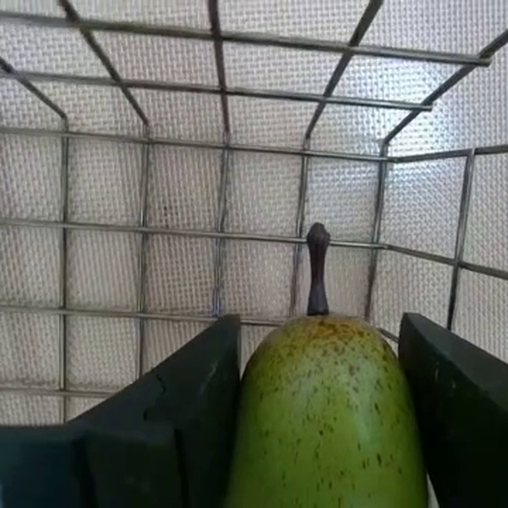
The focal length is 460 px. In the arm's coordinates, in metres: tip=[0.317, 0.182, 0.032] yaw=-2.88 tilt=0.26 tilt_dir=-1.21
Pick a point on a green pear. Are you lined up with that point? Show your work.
Green pear: at (325, 416)
Where the gripper would land: (314, 334)
Error right in the picture ≈ 0.000 m
Error up in the picture ≈ -0.006 m
Picture right, in the arm's axes = (cos(yaw), sin(yaw)) = (cos(-2.88), sin(-2.88)) = (-0.966, -0.259)
Picture up, in the arm's axes = (-sin(yaw), cos(yaw)) = (0.259, -0.966)
Move = error right · picture right + error up · picture up = 0.000 · (-0.966, -0.259) + (-0.006) · (0.259, -0.966) = (-0.002, 0.006) m
New position = tip + move = (0.317, 0.182) + (-0.002, 0.006) = (0.315, 0.188) m
Distance to move = √((-0.002)² + 0.006²) = 0.006 m
Lined up (within 0.02 m)? 0.006 < 0.02, so yes
